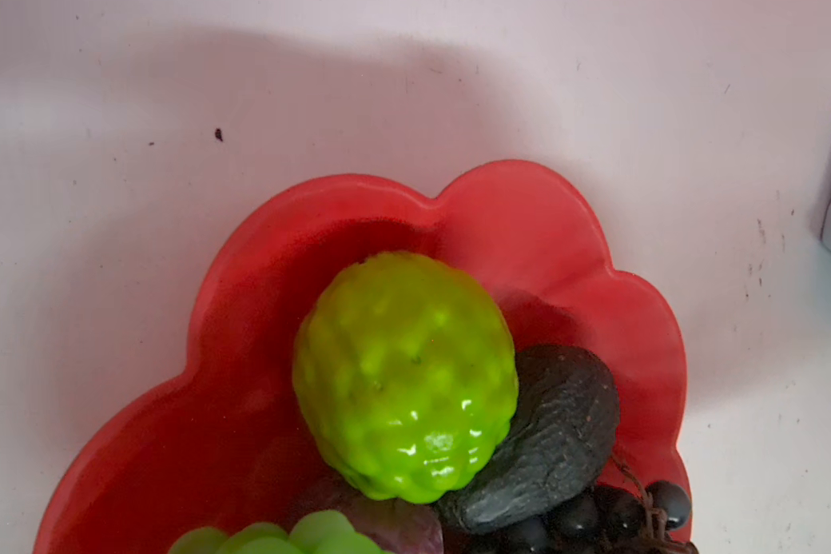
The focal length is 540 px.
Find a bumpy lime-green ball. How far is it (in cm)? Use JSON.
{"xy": [405, 348], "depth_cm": 15.3}
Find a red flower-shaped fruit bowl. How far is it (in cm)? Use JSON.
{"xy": [123, 498], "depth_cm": 14.6}
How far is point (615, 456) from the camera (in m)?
0.237
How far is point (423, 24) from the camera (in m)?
0.218
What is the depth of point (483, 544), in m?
0.217
